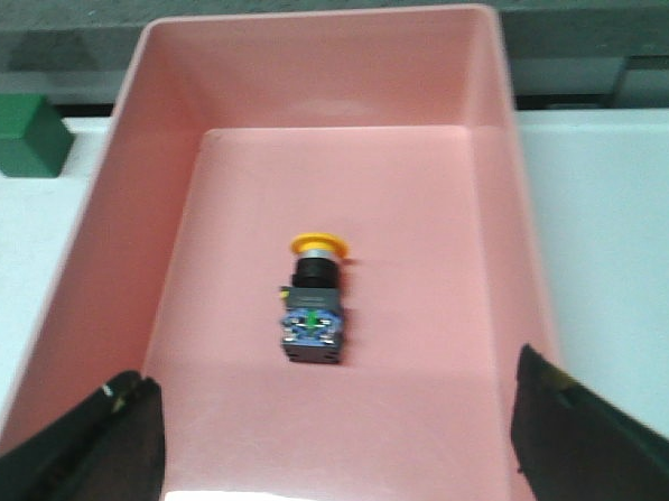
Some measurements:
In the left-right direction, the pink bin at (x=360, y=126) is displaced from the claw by 2.5 centimeters right.
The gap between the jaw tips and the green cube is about 40.6 centimeters.
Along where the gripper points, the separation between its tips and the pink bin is 35.9 centimeters.
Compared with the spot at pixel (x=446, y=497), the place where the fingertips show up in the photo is higher.
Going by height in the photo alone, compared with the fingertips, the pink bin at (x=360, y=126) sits higher.
